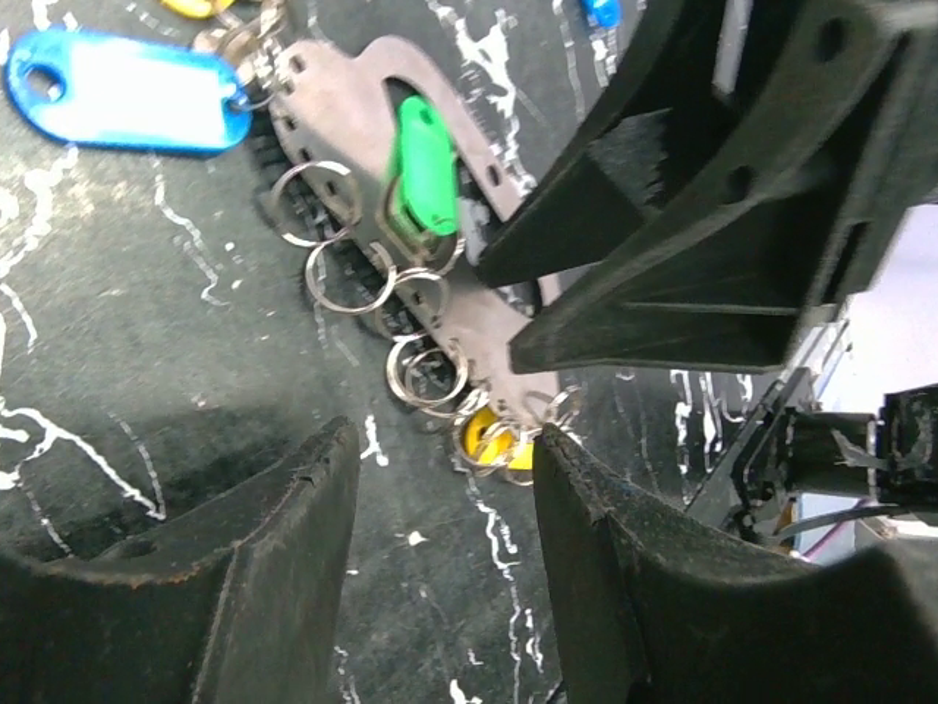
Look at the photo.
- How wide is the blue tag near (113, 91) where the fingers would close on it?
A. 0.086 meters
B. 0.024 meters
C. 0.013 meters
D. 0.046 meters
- B
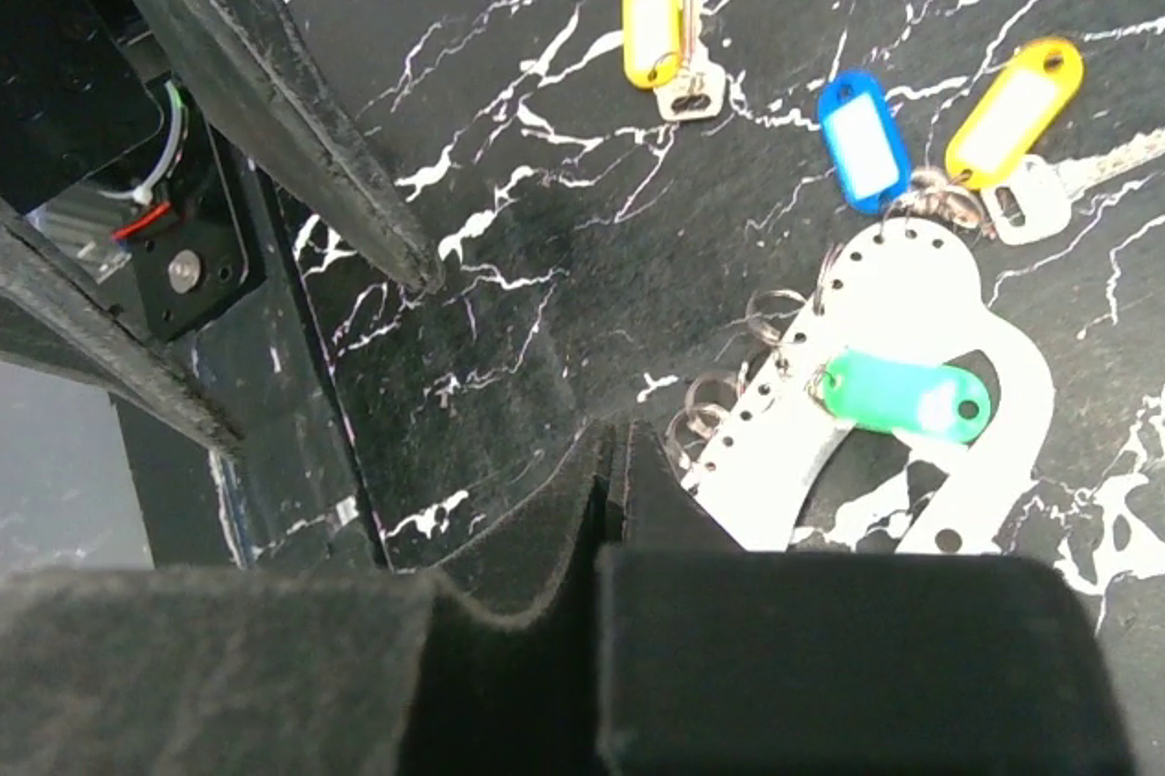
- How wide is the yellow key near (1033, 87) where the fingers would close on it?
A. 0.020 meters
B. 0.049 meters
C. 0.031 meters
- A
